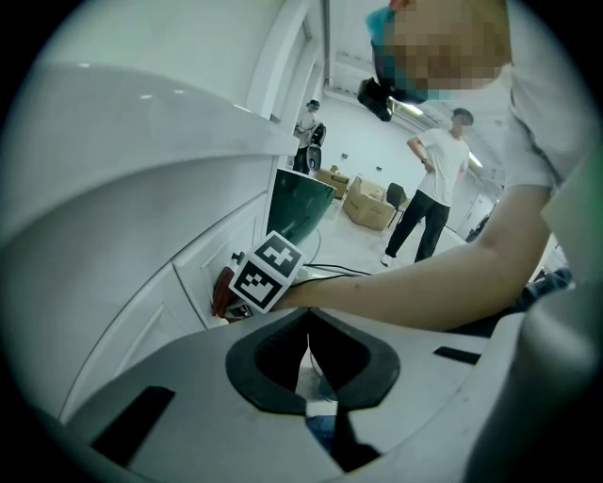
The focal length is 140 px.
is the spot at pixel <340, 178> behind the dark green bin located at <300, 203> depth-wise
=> Yep.
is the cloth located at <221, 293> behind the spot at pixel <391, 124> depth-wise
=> Nope.
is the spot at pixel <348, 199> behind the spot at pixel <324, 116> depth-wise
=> Nope.
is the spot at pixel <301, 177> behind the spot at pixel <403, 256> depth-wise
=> Nope.
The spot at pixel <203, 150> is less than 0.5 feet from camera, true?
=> Yep.
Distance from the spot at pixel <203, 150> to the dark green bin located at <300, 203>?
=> Approximately 1.9 feet.
